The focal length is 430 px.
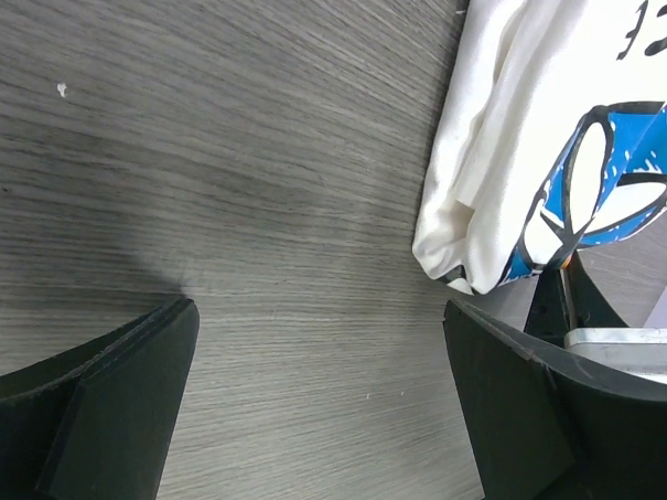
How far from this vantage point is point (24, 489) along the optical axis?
0.066 metres

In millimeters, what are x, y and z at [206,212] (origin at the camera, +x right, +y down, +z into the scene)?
(-42, -12, 143)

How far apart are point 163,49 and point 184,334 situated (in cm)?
8.4

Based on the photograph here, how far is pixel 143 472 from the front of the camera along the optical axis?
105 mm

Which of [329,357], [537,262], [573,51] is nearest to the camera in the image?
[573,51]

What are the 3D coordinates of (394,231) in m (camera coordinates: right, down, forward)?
(0.029, -0.009, 0.207)

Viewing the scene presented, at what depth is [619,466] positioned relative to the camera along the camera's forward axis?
6.3cm

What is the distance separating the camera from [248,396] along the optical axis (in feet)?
0.617

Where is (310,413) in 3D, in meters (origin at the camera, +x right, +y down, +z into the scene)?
(-0.012, 0.084, 0.221)

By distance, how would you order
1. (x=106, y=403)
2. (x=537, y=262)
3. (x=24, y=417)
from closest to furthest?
(x=24, y=417) → (x=106, y=403) → (x=537, y=262)

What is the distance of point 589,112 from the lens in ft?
0.665

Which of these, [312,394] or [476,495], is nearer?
[312,394]

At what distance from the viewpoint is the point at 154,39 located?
114 mm

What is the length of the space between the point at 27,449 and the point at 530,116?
0.186 metres

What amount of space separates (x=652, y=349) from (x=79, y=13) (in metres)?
0.206

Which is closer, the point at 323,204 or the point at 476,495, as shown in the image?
the point at 323,204

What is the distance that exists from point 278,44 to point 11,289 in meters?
0.105

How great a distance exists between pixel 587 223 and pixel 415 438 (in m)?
0.187

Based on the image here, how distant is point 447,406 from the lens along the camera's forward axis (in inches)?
12.79

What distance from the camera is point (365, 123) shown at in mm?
170

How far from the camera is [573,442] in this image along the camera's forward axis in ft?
0.239

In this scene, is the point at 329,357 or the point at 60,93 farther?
the point at 329,357
